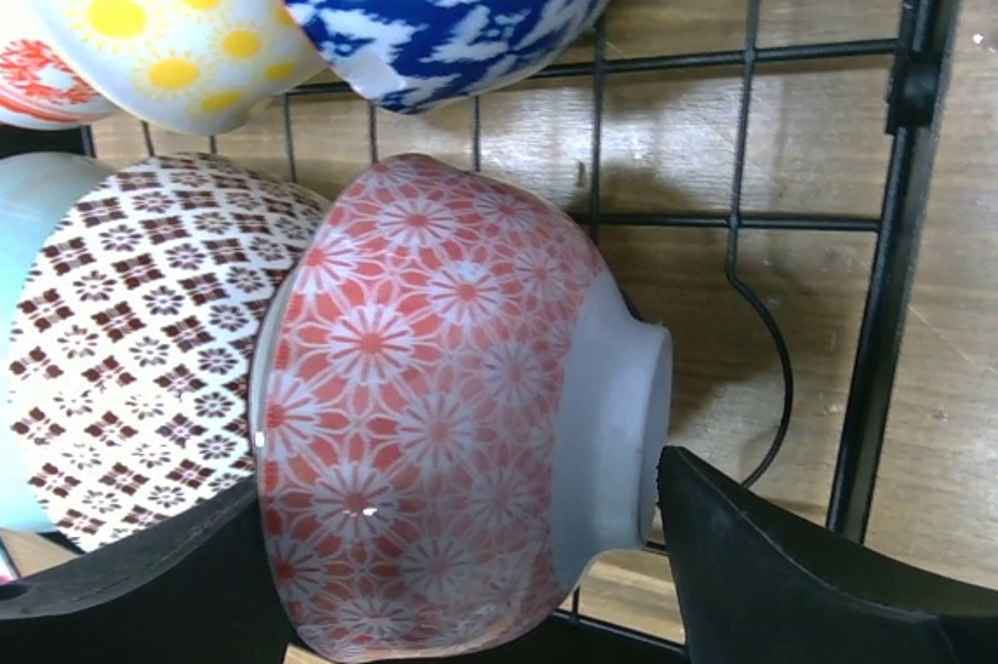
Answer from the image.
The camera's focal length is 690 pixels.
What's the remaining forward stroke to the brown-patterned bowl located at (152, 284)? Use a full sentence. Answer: Counting only the direction the gripper points, the brown-patterned bowl is ahead of the jaw tips by 26 millimeters.
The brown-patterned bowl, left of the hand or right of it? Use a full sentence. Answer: Relative to my fingers, the brown-patterned bowl is on my left.
